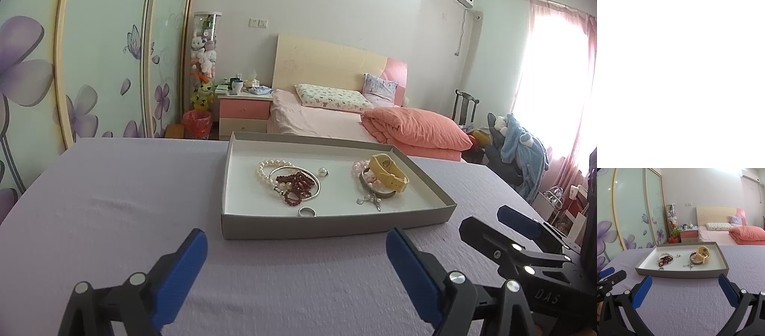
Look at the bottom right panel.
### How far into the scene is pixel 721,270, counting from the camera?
0.2 meters

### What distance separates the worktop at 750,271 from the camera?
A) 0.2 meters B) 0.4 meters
A

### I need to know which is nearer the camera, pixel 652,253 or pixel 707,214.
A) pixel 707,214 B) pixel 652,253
B

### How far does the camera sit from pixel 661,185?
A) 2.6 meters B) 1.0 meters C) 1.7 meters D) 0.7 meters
C

